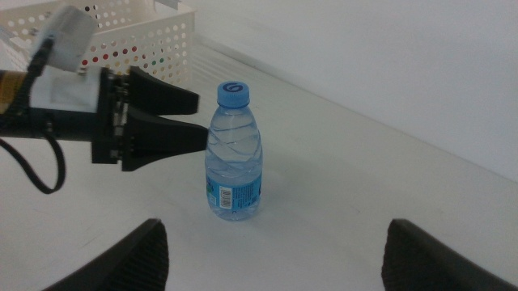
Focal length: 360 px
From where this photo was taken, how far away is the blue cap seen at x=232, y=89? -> Approx. 34.7 centimeters.
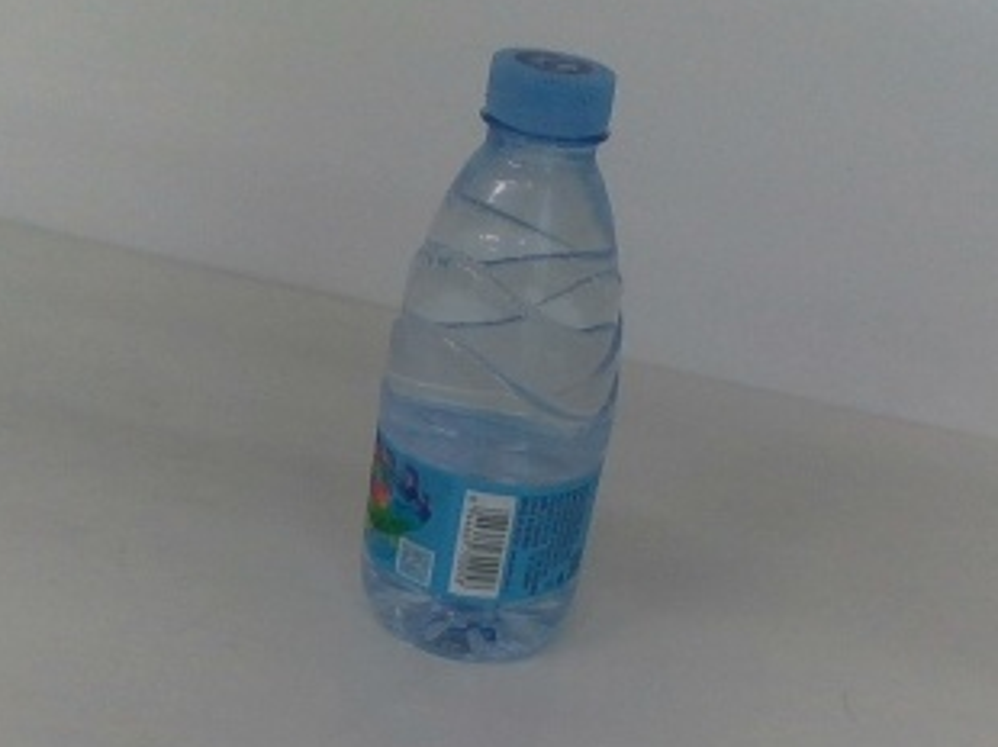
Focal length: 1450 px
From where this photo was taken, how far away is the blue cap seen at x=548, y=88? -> Approx. 35.1 centimeters.
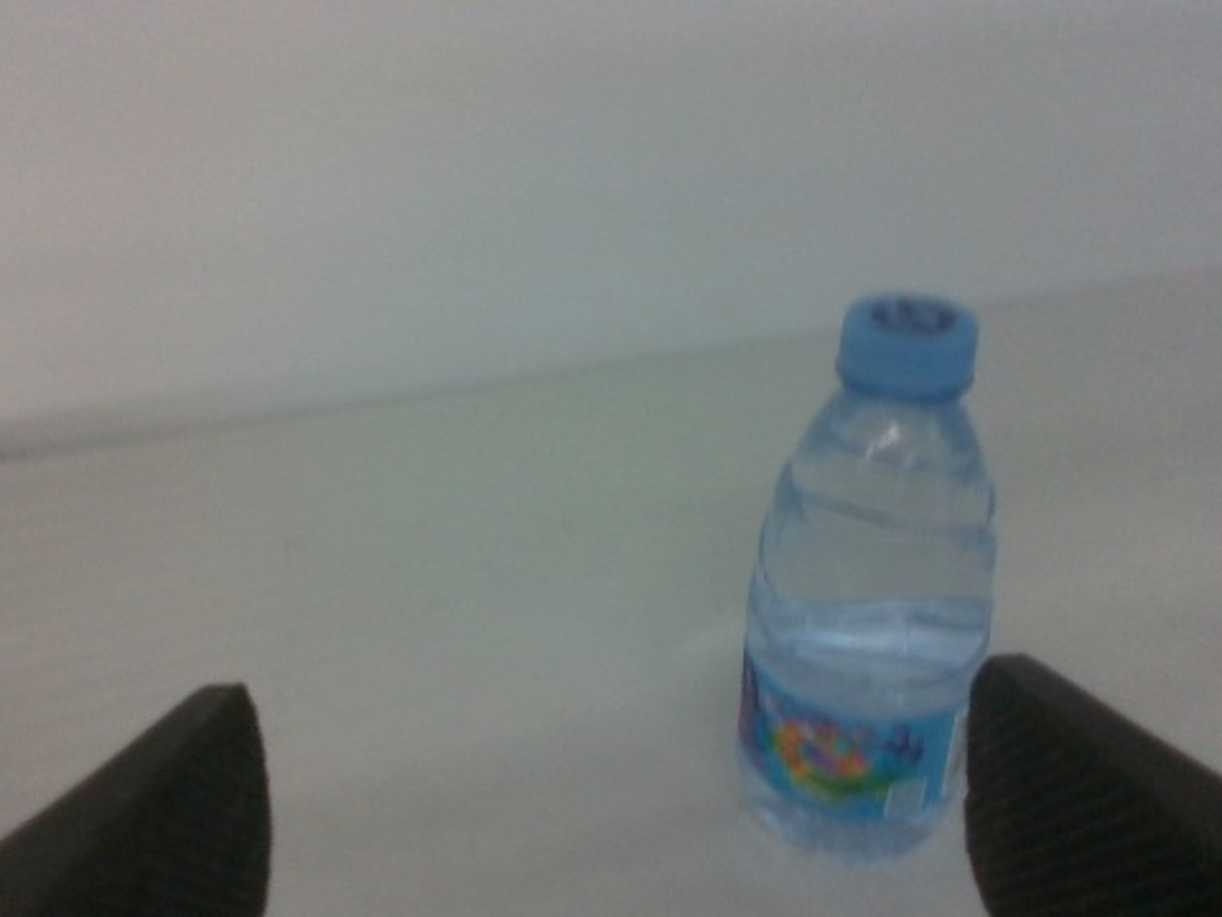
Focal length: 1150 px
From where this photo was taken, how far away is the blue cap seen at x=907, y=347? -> Approx. 26.4 centimeters.
